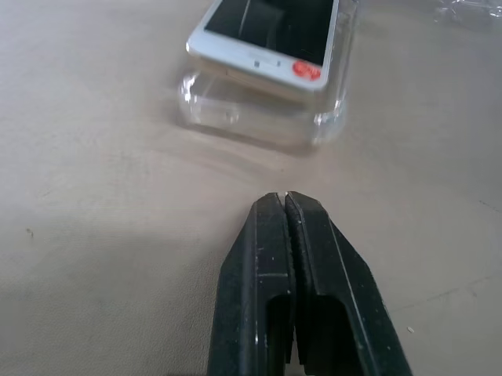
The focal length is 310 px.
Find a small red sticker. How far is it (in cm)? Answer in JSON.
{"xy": [302, 68], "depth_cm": 10.9}
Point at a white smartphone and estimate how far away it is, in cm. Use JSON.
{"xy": [269, 45], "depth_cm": 11.4}
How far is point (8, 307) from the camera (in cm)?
8.0
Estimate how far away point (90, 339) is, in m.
0.078
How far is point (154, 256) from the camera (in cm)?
9.1
